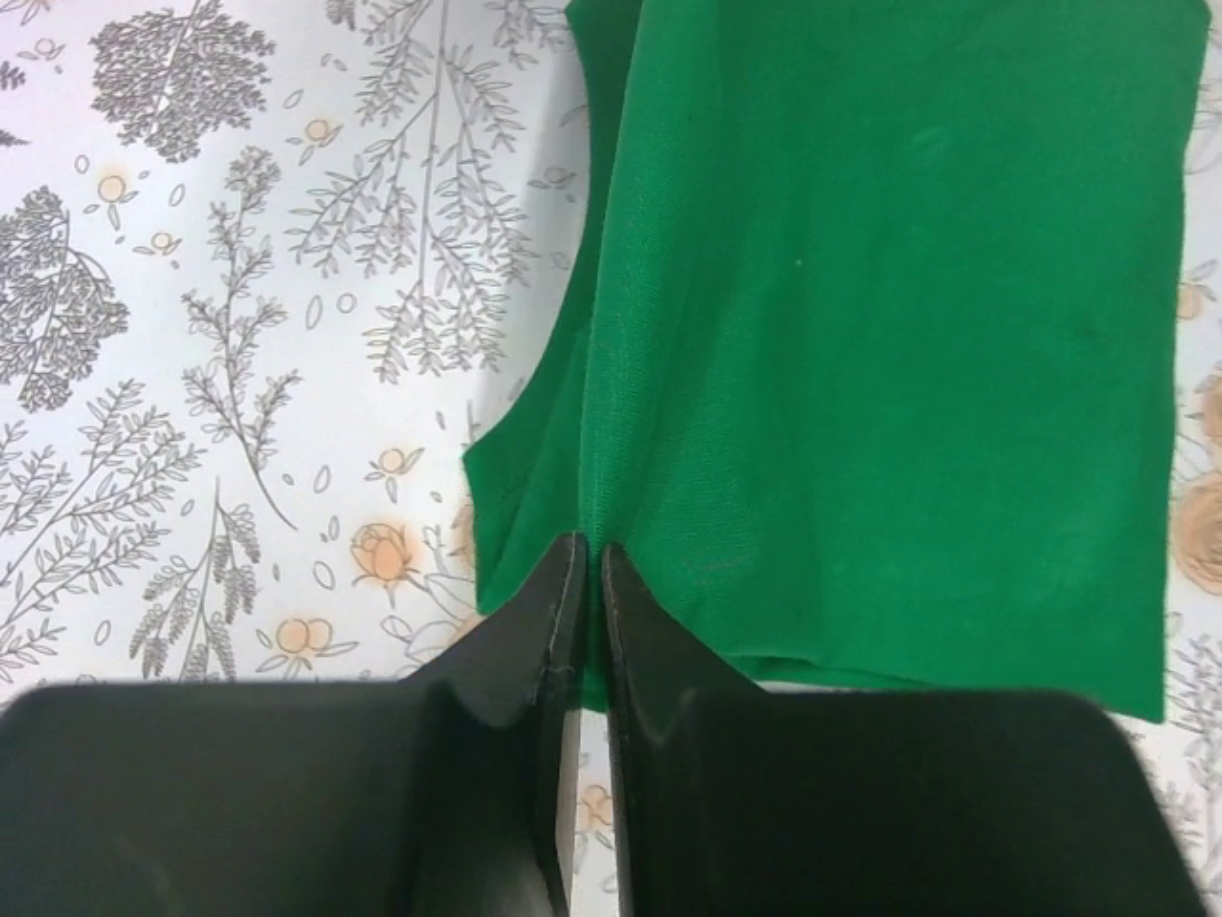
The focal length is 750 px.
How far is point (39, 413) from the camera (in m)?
0.244
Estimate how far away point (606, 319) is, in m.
0.158
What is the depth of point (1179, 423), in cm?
24.7
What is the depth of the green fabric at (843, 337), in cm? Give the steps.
Physical size ~ 19.9 cm
Opposite edges: (560, 318), (1171, 359)
Apparent size = sqrt((1171 - 560)**2 + (359 - 318)**2) = 612 px
Depth = focal length * physical size / apparent size = 750 * 19.9 / 612 = 24.4 cm
